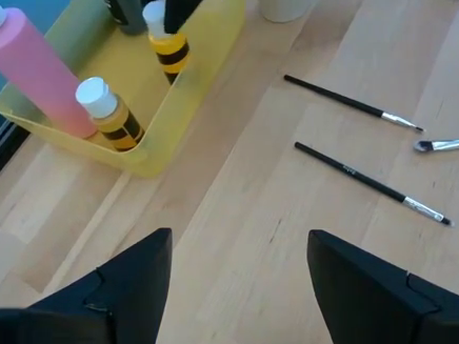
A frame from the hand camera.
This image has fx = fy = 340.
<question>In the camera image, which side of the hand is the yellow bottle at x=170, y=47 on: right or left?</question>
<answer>left</answer>
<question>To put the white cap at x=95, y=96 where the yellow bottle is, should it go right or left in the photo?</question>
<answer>right</answer>
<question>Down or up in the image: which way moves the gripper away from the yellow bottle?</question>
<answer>down</answer>
